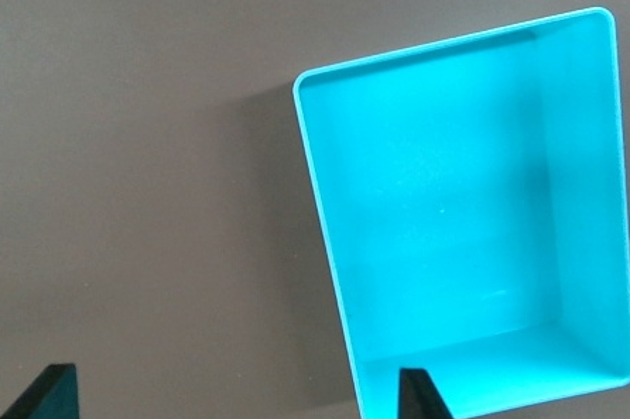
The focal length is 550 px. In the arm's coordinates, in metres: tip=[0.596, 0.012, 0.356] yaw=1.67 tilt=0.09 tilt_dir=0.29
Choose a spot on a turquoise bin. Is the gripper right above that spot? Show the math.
Turquoise bin: at (465, 157)
Spot straight below the gripper: (257, 168)
Gap right in the image ≈ 0.197 m
Gap up in the image ≈ 0.008 m
Image right, in the arm's axes = (cos(yaw), sin(yaw)) = (cos(1.67), sin(1.67)) = (-0.099, 0.995)
Image up, in the arm's axes = (-sin(yaw), cos(yaw)) = (-0.995, -0.099)
Move = gap right × image right + gap up × image up = 0.197 × (-0.099, 0.995) + 0.008 × (-0.995, -0.099) = (-0.027, 0.195) m
Goal = tip + move = (0.596, 0.012) + (-0.027, 0.195) = (0.569, 0.207) m
Length of the move = √((-0.027)² + 0.195²) = 0.197 m
Lined up (within 0.02 m)? 0.197 ≥ 0.02, so no
